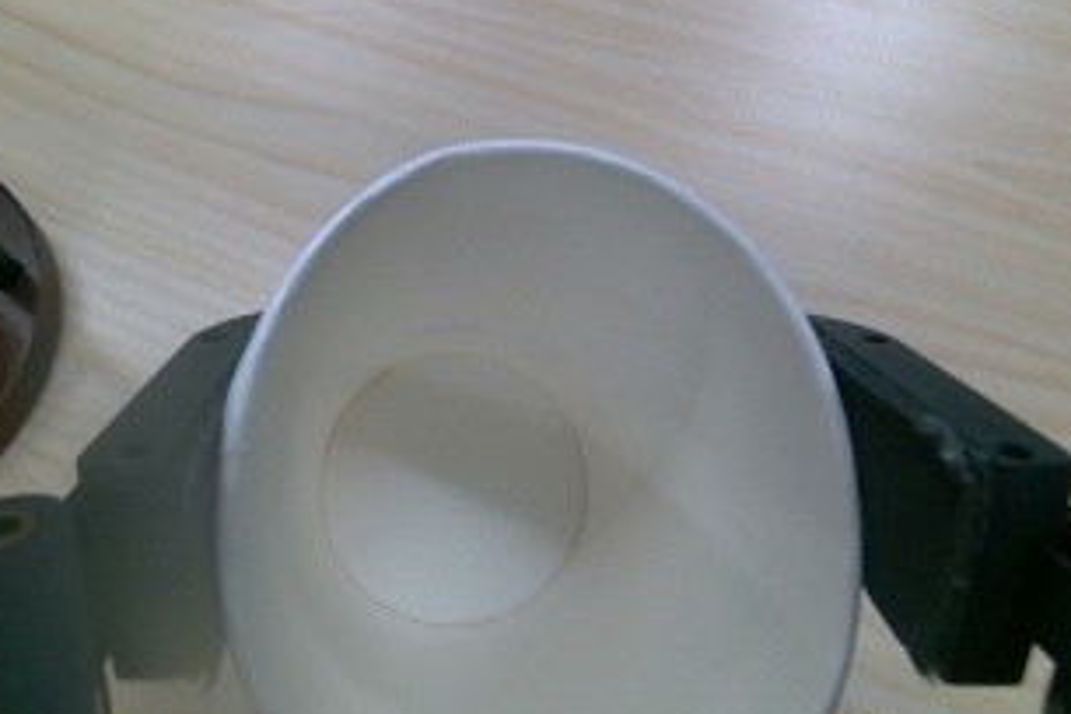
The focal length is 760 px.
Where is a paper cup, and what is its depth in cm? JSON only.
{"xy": [540, 495], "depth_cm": 13.9}
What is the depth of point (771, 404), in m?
0.087
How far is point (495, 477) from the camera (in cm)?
13.9
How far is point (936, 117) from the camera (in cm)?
21.7
